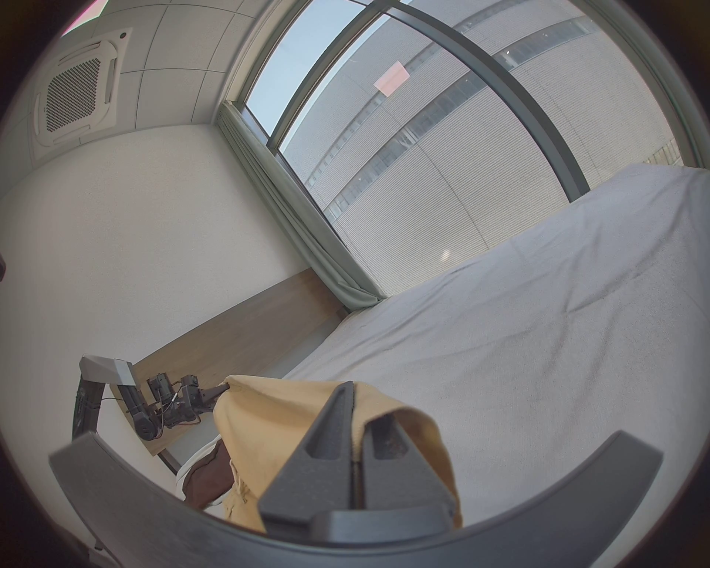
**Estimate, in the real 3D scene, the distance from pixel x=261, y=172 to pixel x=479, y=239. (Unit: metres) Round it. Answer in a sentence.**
A string stretched from pixel x=261, y=172 to pixel x=479, y=239 would measure 1.63 m.

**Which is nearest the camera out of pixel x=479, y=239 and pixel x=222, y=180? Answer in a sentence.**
Checking pixel x=479, y=239 against pixel x=222, y=180, the one with less depth is pixel x=479, y=239.

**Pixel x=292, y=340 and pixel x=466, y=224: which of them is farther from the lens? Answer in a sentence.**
Comparing pixel x=292, y=340 with pixel x=466, y=224, the object at greater depth is pixel x=292, y=340.

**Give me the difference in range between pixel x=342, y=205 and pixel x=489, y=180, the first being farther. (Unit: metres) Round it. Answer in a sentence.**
From the viewpoint, pixel x=342, y=205 is farther than pixel x=489, y=180 by approximately 0.50 m.

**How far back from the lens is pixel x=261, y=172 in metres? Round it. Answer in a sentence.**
The z-distance from the camera to pixel x=261, y=172 is 1.32 m.

